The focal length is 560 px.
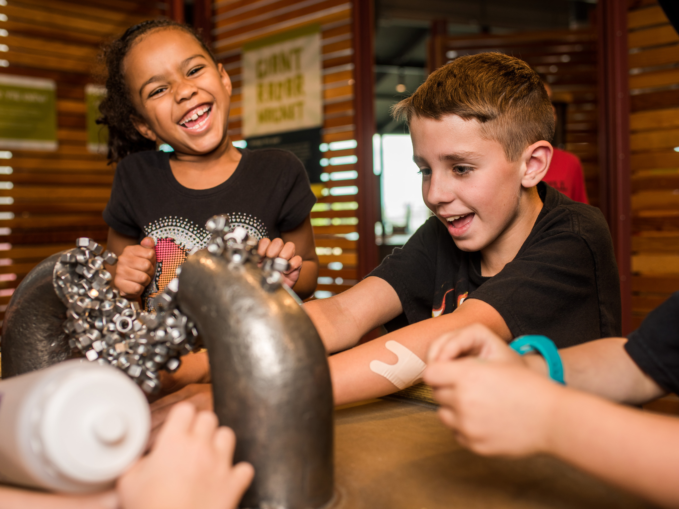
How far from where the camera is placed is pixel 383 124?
1417cm

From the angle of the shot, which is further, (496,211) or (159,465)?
(496,211)

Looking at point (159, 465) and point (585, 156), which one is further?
point (585, 156)

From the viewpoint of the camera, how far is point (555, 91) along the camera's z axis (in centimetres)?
469

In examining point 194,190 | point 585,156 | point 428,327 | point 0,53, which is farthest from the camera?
point 585,156

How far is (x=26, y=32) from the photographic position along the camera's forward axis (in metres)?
3.72

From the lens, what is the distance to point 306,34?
365 centimetres

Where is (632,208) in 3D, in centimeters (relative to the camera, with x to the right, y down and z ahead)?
(159, -25, 310)

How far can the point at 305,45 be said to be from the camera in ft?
12.0

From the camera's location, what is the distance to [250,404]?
0.44 meters

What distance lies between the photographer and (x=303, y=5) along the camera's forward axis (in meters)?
3.68

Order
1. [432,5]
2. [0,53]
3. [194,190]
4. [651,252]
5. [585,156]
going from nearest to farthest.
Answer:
[194,190] < [651,252] < [0,53] < [585,156] < [432,5]

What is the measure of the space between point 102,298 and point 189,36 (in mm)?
1101

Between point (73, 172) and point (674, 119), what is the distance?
374 centimetres

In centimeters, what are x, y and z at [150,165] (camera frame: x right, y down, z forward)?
(-52, -25, 154)

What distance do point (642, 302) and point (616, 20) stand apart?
153cm

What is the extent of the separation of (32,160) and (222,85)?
2.88m

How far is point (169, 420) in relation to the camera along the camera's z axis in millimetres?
429

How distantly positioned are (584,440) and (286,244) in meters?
0.59

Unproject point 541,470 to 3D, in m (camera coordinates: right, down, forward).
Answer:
(0.18, 0.20, 0.52)

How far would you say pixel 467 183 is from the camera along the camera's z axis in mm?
1017

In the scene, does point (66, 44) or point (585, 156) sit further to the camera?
point (585, 156)

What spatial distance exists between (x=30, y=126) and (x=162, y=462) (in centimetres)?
398
